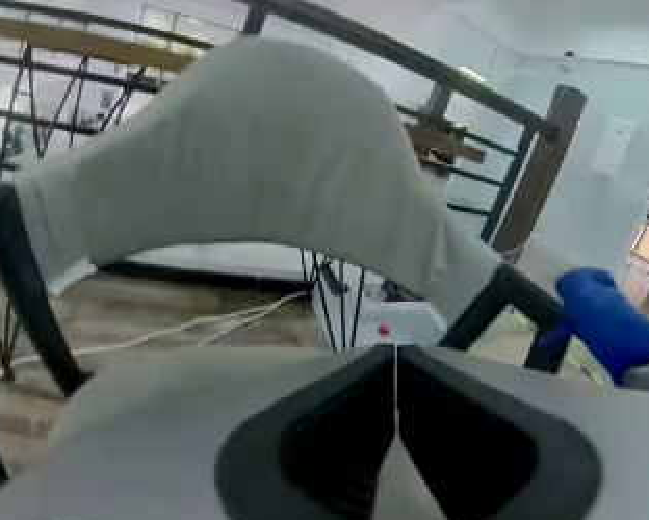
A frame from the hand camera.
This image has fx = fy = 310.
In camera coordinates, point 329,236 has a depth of 0.448 m.
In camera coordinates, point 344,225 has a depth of 0.439 m.
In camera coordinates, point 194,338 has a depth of 0.948 m.
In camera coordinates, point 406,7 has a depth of 2.959 m.
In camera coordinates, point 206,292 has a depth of 1.116 m.
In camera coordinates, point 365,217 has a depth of 0.430 m.
